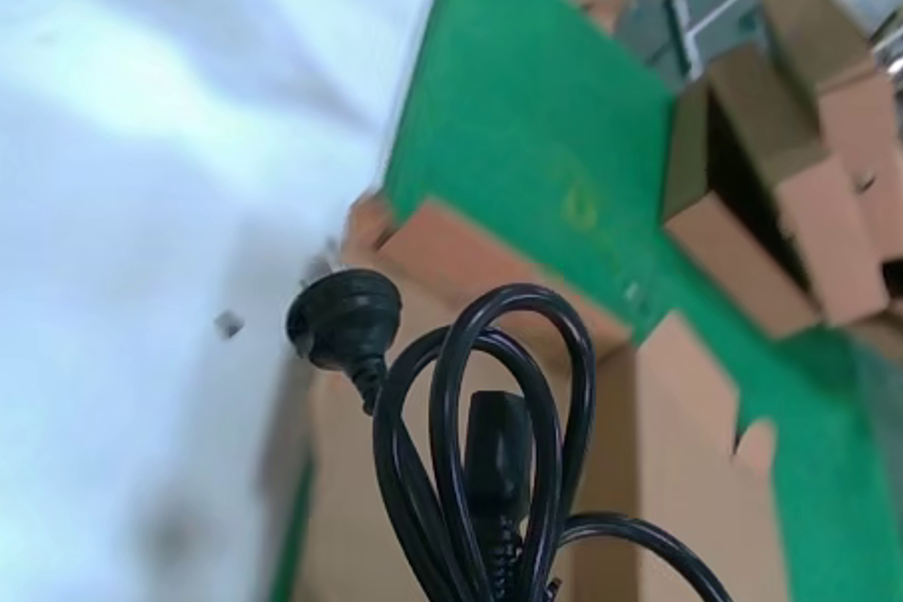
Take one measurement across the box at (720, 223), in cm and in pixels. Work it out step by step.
Real span ≈ 24.2 cm
Opposite edges: (672, 128), (779, 337)
Apparent span = √((779 − 672)² + (337 − 128)²) = 235 px
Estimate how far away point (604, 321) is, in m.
0.51
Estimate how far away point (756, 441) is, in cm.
64.4
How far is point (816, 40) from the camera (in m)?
0.65
